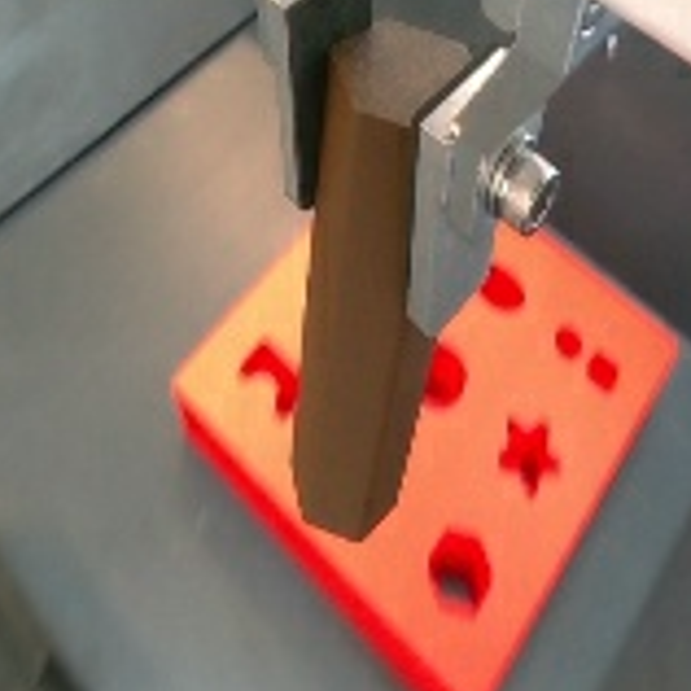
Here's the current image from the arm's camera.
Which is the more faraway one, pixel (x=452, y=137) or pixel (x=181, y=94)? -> pixel (x=181, y=94)
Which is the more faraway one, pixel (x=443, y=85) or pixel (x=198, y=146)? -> pixel (x=198, y=146)
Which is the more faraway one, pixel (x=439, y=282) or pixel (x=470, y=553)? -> pixel (x=470, y=553)
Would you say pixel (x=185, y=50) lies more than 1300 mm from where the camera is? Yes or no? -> no
